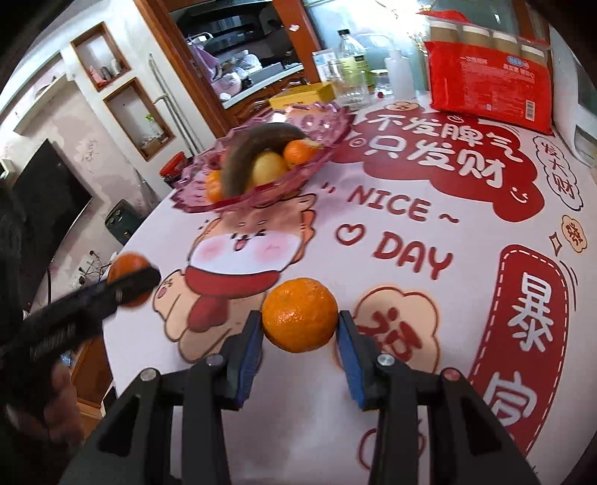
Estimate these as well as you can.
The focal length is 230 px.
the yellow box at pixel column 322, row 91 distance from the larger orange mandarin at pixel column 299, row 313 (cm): 59
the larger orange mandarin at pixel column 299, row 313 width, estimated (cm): 4
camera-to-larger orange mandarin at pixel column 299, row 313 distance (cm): 10
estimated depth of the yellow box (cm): 48
